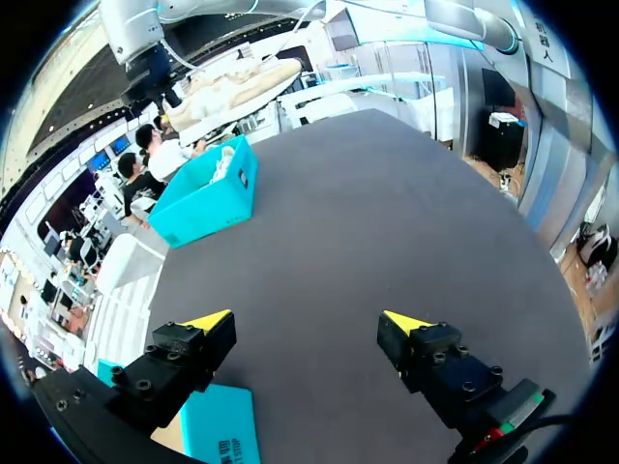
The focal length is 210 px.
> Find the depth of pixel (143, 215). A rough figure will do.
Estimated at 1625 mm.
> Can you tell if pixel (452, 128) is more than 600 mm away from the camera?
yes
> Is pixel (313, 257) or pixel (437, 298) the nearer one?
Pixel (437, 298) is nearer the lens.
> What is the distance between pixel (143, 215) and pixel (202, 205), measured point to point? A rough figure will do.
Around 1855 mm.
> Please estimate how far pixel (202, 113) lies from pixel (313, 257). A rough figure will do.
Close to 343 mm.
